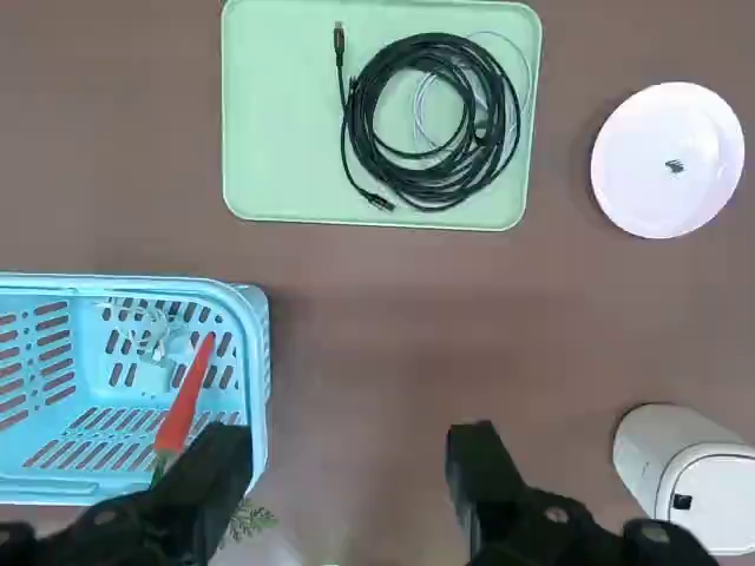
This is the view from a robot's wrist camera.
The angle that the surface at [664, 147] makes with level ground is 2°.
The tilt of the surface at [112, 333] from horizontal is 2°.
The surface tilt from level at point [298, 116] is 0°.
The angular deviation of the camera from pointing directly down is 10°.
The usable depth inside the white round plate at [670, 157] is 13 millimetres.
